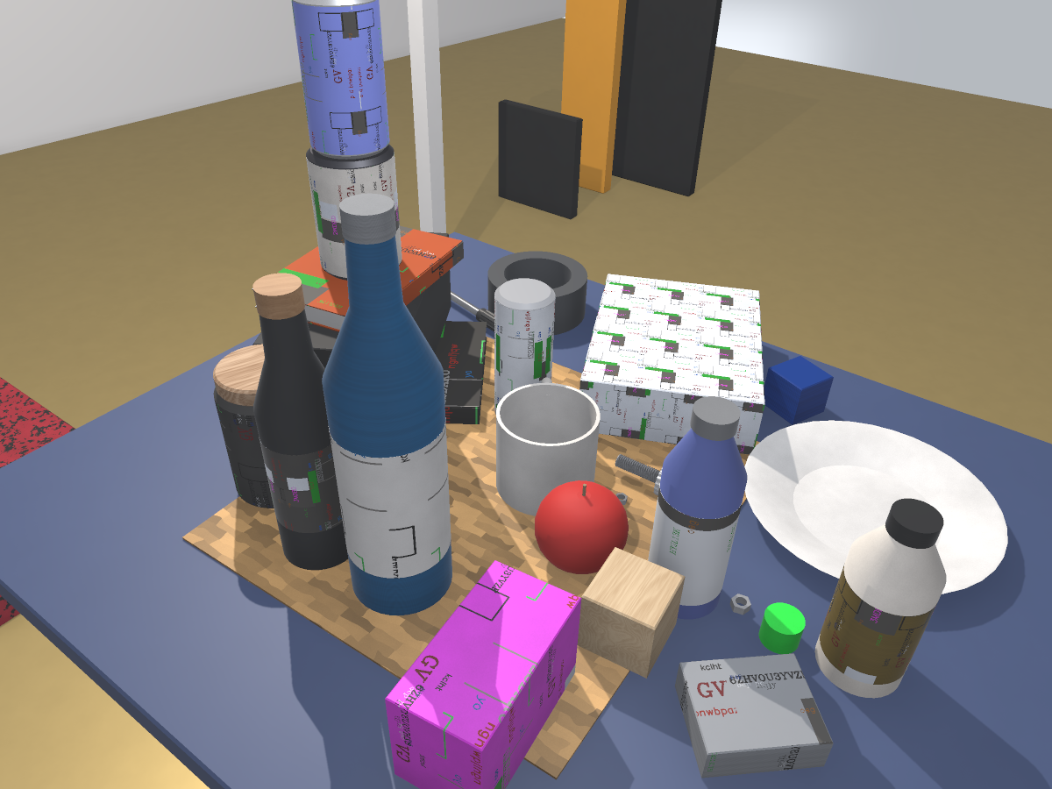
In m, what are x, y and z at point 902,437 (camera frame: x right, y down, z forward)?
(0.341, 0.039, 0.764)

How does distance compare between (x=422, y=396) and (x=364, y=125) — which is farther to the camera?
(x=364, y=125)

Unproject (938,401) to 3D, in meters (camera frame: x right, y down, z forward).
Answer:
(1.065, 0.017, 2.176)

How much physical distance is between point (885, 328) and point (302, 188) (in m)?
2.128

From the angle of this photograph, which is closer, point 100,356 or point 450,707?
point 450,707

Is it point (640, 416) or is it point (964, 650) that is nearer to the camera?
point (964, 650)

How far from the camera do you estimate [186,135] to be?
143.69 inches

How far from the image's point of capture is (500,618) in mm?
514

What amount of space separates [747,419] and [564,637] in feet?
1.016

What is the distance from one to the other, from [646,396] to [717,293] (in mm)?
199

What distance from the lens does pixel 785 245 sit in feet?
9.510

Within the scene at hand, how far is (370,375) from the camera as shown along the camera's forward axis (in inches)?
19.59

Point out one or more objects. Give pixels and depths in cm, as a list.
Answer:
- box (751, 715): 52.4 cm

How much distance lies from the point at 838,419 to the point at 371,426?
50.2 centimetres

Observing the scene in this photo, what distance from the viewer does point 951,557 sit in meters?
0.659

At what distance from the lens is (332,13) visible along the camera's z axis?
625mm

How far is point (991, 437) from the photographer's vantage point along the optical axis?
0.798 metres

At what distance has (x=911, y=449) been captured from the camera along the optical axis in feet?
2.480
